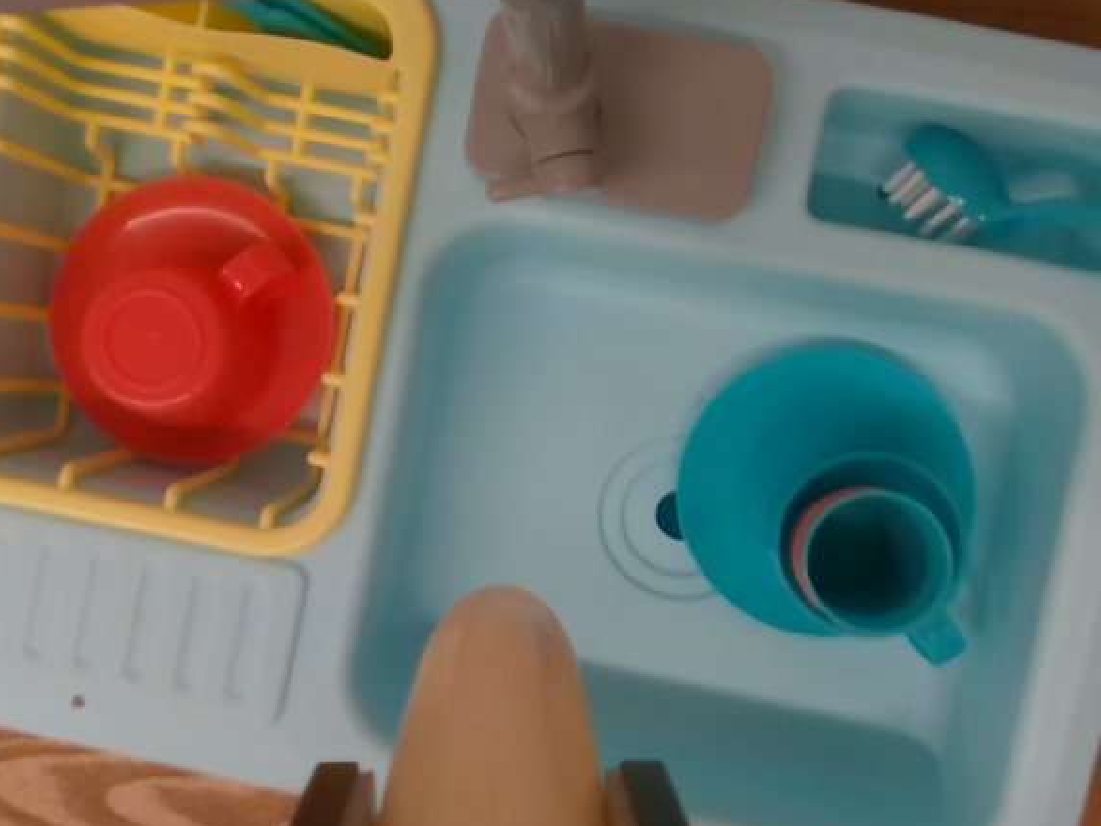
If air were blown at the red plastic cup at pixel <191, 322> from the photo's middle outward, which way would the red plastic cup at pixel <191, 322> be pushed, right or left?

Left

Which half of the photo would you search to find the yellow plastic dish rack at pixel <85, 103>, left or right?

Left

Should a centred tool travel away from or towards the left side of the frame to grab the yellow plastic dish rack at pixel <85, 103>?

Towards

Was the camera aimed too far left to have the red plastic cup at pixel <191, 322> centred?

No

